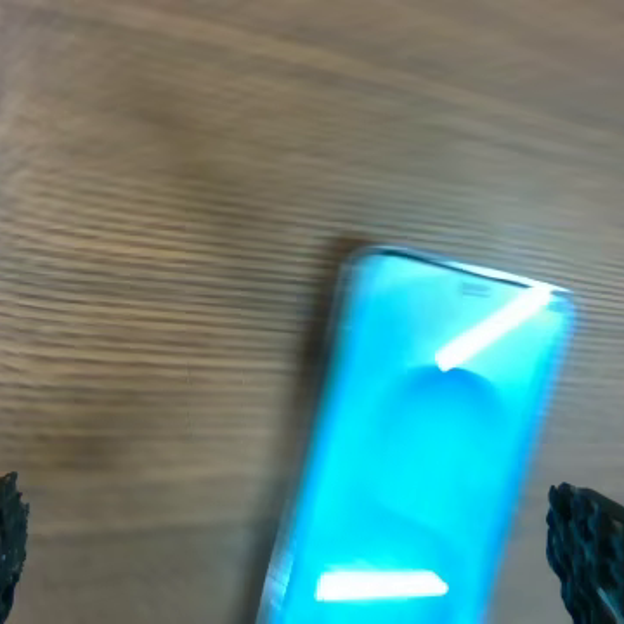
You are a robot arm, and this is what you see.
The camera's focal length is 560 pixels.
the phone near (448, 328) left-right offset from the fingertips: 0.04 m to the right.
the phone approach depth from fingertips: 0.05 m.
